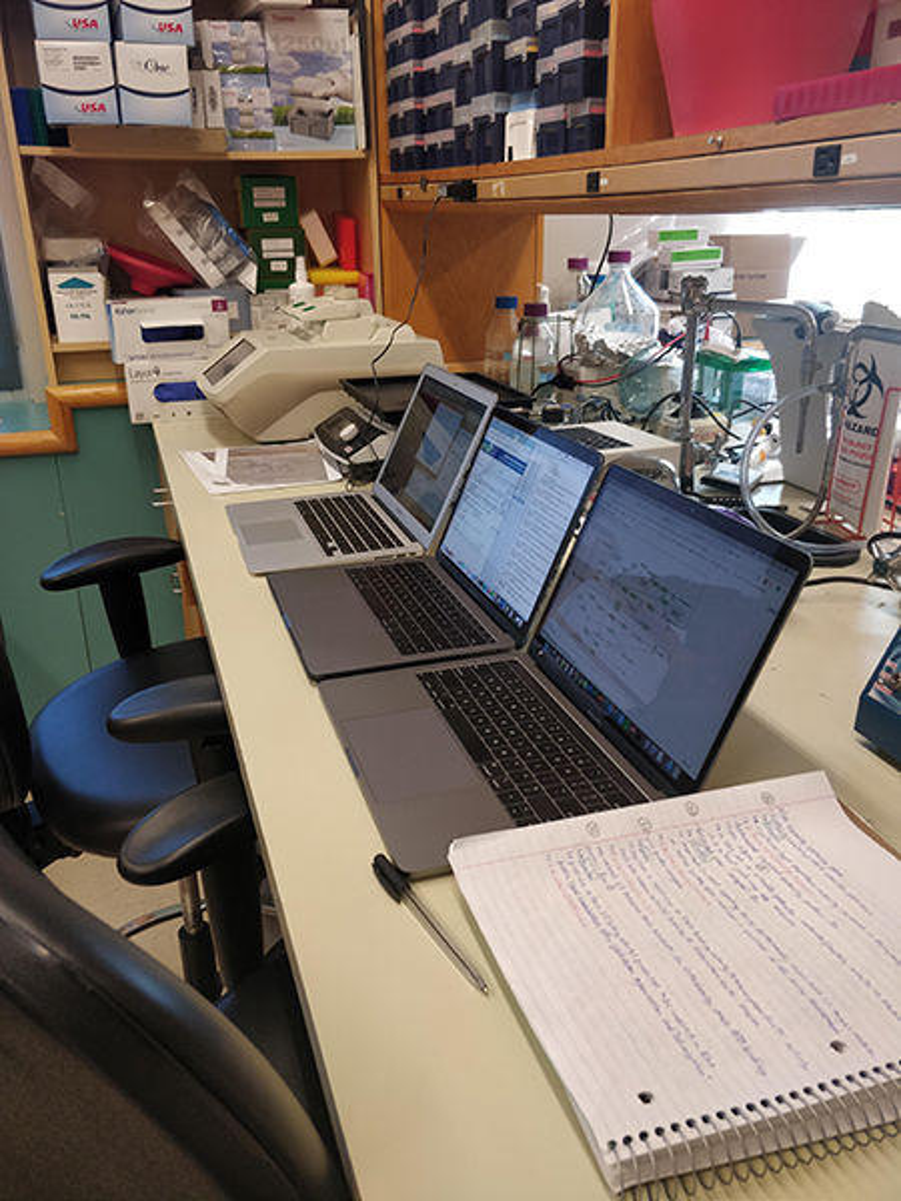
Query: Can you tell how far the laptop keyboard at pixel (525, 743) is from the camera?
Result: 951 mm
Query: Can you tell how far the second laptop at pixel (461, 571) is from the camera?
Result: 1235 mm
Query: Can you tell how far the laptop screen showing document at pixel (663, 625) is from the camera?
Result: 921 mm
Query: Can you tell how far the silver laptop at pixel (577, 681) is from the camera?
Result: 996 mm
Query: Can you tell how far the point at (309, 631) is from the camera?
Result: 1119 mm
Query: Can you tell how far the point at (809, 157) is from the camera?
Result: 926 mm
